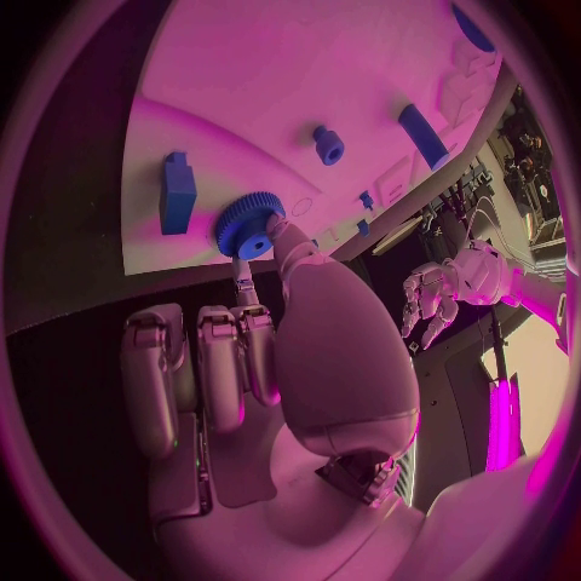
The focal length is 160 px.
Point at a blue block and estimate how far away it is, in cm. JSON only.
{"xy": [177, 195], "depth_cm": 5.3}
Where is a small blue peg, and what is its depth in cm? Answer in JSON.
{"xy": [328, 144], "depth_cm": 6.7}
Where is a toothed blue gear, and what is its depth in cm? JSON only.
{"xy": [248, 225], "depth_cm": 11.5}
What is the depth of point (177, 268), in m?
0.135
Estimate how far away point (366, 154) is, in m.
0.108
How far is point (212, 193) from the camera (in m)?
0.089
